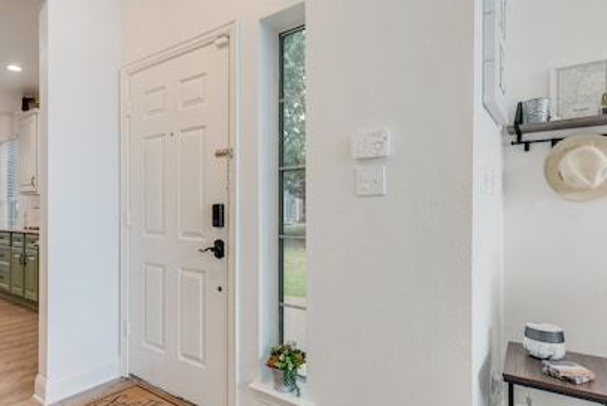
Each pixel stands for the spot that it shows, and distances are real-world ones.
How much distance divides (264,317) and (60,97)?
6.16 ft

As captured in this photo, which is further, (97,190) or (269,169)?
(97,190)

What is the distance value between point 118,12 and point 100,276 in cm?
189

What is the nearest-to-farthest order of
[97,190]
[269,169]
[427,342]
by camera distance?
[427,342], [269,169], [97,190]

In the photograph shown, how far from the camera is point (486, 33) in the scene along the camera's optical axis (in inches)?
64.9

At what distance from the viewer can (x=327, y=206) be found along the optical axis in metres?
1.81

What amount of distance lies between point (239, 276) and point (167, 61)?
145cm

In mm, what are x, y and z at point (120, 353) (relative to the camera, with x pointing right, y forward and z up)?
(-1318, 2630, -1070)

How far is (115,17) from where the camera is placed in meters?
2.68

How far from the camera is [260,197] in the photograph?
6.65 ft

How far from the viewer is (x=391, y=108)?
1668 mm

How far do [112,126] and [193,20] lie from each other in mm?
946

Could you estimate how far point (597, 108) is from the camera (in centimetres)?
212

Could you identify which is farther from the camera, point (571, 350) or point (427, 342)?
point (571, 350)

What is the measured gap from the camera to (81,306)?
242 cm

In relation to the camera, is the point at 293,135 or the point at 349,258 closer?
the point at 349,258

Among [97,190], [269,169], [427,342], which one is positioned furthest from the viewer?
[97,190]

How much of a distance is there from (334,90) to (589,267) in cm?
157

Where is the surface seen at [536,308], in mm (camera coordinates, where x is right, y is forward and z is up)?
(1214, 2253, -563)

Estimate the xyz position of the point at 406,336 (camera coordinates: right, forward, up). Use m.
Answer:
(0.40, 1.62, -0.53)

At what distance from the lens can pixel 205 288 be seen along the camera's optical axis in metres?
2.26

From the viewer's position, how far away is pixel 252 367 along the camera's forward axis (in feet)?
6.65

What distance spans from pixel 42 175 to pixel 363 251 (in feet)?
6.71
